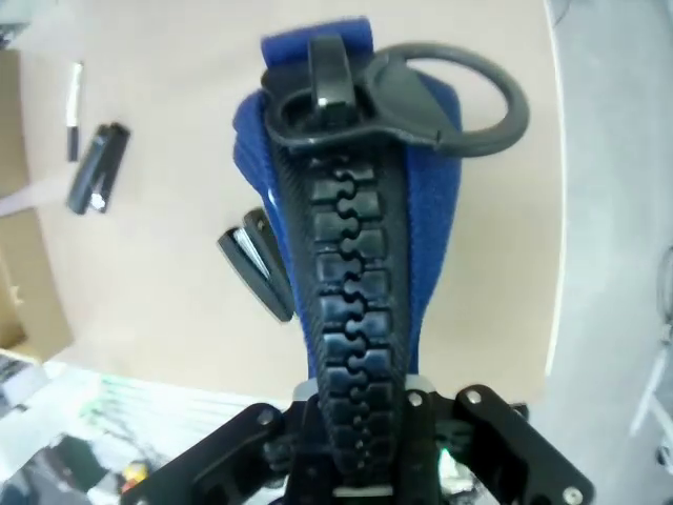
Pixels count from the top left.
Operator: Depth reading at the spot at pixel (57, 225)?
Robot: ~46.2 cm.
Operator: depth from camera for the spot at pixel (18, 186)
Robot: ~43.2 cm.
Operator: Calculate the distance from the spot at pixel (57, 225) to the spot at pixel (417, 439).
Robot: ~58.8 cm.
